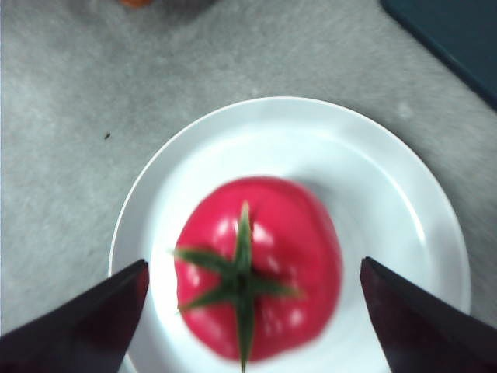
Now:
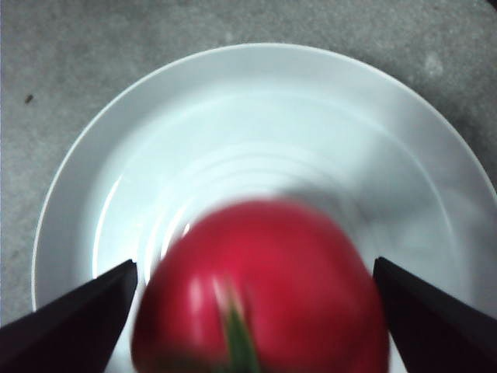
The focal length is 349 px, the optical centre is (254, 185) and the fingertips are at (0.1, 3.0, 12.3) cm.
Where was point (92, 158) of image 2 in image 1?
[155, 178]
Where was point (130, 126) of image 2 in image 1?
[183, 155]
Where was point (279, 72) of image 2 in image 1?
[291, 116]
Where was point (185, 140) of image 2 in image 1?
[221, 165]
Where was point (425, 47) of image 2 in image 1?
[398, 97]
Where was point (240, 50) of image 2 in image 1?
[262, 102]
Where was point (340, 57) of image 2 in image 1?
[334, 106]
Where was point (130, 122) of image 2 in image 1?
[183, 152]
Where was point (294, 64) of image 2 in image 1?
[302, 110]
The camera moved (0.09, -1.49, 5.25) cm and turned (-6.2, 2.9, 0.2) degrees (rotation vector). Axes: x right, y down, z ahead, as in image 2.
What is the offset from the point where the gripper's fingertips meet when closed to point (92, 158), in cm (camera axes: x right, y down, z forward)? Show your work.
In image 1: (155, 178)
Lens distortion: small
Corrected for the turn = (155, 178) rotated by (6.2, -2.9, -0.2) degrees = (135, 140)
Disparity in x = 135 - 92 = 43 px
Pixels from centre = 135 - 254 = -119 px
Depth = (focal length × move right - pixels from centre × move ahead) / disparity = (349 × 0.09 - (-119) × 5.25) / 43 = (31.41 - (-624.75)) / 43 = 656.16 / 43 = 15.3 cm
Right of the camera = (x - centre x) × depth / focal length = (92 - 254) × 15.3 / 349 = -7.1 cm
Down from the camera = (y - centre y) × depth / focal length = (158 - 185) × 15.3 / 349 = -1.2 cm
Offset = (right, down, depth) - fingertips = (-7.1, -1.2, 15.3) - (0.1, 3.0, 12.3) = (-7.2, -4.2, 3.0) cm
Between the fingers? no
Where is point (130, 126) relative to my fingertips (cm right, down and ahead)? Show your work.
In image 1: (183, 155)
Lens distortion: small
Corrected for the turn = (183, 155) rotated by (6.2, -2.9, -0.2) degrees = (163, 116)
Disparity in x = 163 - 130 = 33 px
Pixels from centre = 163 - 254 = -91 px
Depth = (focal length × move right - pixels from centre × move ahead) / disparity = (349 × 0.09 - (-91) × 5.25) / 33 = (31.41 - (-477.75)) / 33 = 509.16 / 33 = 15.4 cm
Right of the camera = (x - centre x) × depth / focal length = (130 - 254) × 15.4 / 349 = -5.5 cm
Down from the camera = (y - centre y) × depth / focal length = (126 - 185) × 15.4 / 349 = -2.6 cm
Offset = (right, down, depth) - fingertips = (-5.5, -2.6, 15.4) - (0.1, 3.0, 12.3) = (-5.6, -5.6, 3.1) cm
Between the fingers? no
